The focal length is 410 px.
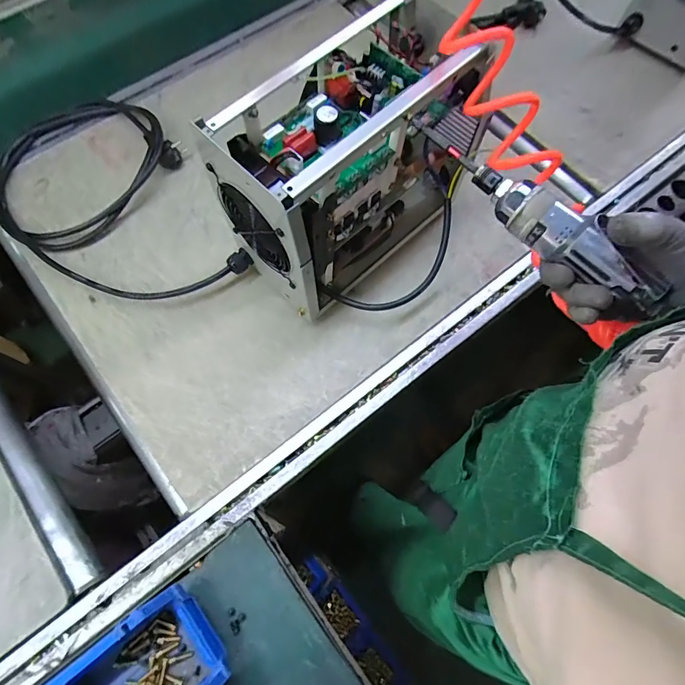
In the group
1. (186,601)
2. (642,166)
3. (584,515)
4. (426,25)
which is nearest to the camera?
(584,515)

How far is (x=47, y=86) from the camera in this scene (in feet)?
2.436

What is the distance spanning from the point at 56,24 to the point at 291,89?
27.65 inches

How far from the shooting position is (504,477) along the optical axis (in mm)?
252

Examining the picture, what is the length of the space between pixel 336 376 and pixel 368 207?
211 mm

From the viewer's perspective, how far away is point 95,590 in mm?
446

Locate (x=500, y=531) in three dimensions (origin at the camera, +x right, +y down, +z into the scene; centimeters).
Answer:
(9.0, 10.9, 23.6)

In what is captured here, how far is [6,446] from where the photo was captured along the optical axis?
1.653 feet

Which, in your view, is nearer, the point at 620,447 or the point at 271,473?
the point at 620,447

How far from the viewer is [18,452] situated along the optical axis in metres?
0.507

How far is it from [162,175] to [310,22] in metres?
0.391

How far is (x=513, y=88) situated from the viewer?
30.64 inches

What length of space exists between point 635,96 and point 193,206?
0.761 m

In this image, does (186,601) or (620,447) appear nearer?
(620,447)

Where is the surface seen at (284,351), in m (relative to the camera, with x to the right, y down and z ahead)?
(-0.079, 0.014, 0.552)

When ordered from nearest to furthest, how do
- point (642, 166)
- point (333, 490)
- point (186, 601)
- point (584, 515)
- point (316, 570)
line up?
point (584, 515) → point (186, 601) → point (642, 166) → point (316, 570) → point (333, 490)

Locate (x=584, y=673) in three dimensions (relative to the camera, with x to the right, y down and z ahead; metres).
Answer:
(0.094, 0.129, 0.159)

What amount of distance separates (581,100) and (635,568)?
81.0 cm

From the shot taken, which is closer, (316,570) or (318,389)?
(318,389)

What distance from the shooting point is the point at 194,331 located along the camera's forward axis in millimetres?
559

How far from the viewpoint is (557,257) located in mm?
352

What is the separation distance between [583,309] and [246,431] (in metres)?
0.385

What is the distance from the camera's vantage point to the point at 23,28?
2.514 ft
